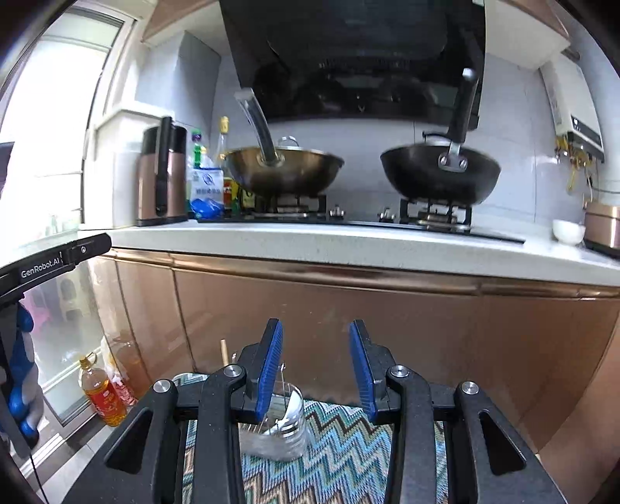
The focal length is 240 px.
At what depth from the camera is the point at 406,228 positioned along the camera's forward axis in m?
0.399

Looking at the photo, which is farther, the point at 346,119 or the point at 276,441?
the point at 346,119

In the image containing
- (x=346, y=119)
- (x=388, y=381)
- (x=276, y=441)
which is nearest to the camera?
(x=388, y=381)

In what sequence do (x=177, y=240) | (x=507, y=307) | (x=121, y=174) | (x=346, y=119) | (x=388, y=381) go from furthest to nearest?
1. (x=346, y=119)
2. (x=121, y=174)
3. (x=177, y=240)
4. (x=507, y=307)
5. (x=388, y=381)

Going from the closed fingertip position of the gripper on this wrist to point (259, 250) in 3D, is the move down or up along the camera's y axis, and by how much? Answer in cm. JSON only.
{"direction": "up", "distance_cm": 5.8}

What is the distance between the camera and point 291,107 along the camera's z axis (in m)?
0.758

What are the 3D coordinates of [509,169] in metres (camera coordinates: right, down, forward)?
(0.791, -0.386, 0.677)

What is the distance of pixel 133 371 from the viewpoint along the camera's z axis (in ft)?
2.055

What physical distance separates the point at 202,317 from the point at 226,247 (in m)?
0.172

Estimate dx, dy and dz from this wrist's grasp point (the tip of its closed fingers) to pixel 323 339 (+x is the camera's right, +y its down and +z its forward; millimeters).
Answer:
(13, 88, 257)

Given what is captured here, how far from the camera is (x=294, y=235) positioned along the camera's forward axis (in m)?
0.344

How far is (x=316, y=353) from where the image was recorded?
39.8 centimetres

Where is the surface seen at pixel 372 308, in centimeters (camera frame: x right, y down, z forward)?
(8.7, 6.7, 35.3)

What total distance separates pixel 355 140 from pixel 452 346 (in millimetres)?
772

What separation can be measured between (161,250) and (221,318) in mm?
190

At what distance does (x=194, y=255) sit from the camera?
1.318 ft

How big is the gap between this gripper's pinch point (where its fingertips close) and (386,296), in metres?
0.238

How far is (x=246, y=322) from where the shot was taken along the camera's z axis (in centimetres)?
41.4

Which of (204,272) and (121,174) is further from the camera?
(121,174)

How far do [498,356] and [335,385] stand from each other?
32.1 centimetres

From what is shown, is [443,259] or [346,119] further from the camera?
[346,119]

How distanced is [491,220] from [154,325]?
3.917 ft

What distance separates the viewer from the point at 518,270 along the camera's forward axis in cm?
27.5

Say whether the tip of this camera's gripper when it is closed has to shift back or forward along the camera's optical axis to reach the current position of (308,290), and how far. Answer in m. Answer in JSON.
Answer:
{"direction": "forward", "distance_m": 0.238}

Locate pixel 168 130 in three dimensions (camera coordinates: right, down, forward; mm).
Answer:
(-328, -298, 396)

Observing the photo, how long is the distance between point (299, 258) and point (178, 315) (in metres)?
0.322

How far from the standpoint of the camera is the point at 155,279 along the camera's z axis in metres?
0.449
